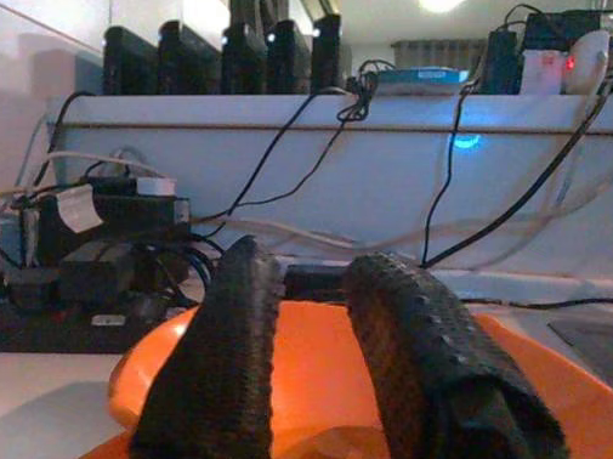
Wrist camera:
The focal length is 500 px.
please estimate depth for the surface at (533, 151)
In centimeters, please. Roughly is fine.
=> Around 55 cm.
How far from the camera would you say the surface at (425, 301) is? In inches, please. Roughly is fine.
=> 3 in from the camera.
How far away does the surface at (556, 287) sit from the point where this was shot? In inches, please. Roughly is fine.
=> Maybe 22 in.
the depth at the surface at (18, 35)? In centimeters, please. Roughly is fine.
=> Its depth is about 60 cm.
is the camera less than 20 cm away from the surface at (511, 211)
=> Nope
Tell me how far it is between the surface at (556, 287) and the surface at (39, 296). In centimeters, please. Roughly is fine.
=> Roughly 52 cm in a straight line.
